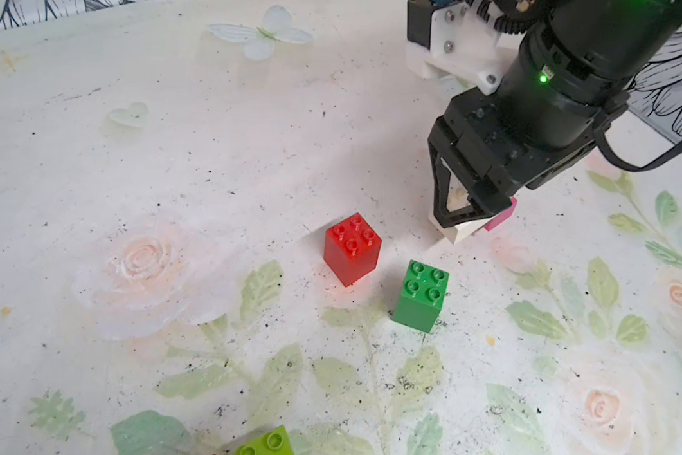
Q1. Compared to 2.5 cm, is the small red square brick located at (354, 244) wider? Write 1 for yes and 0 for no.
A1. 1

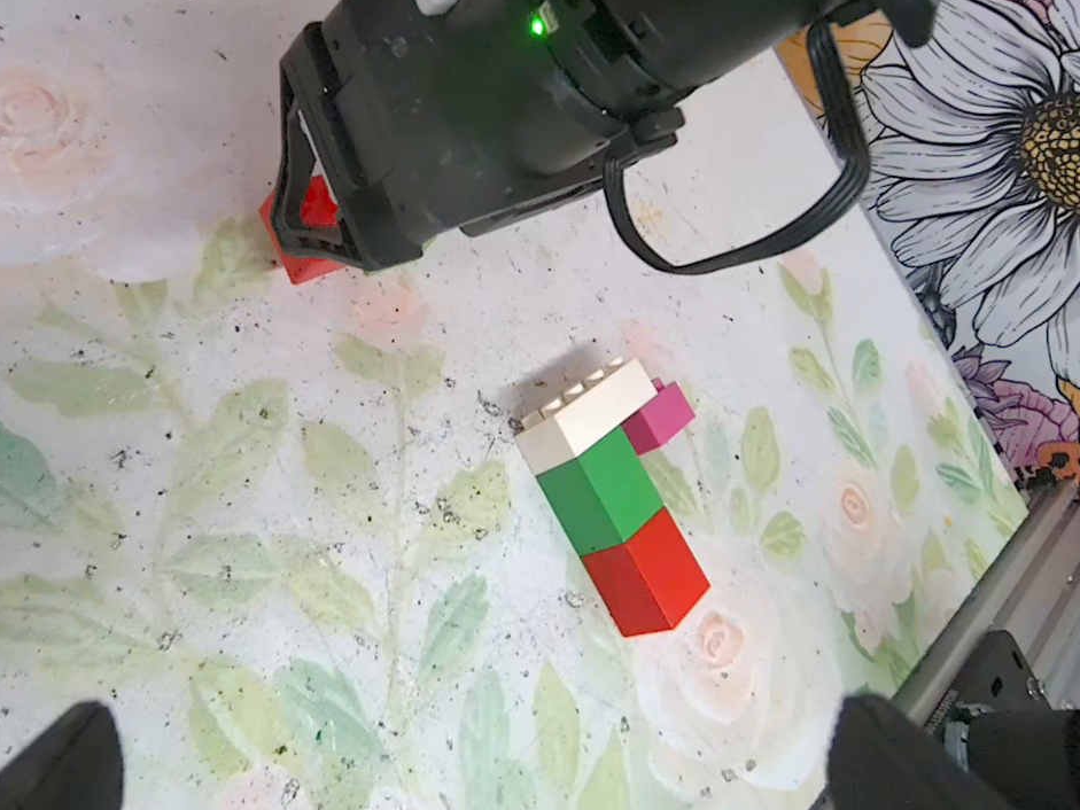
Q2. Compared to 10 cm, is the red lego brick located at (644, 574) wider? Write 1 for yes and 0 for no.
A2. 0

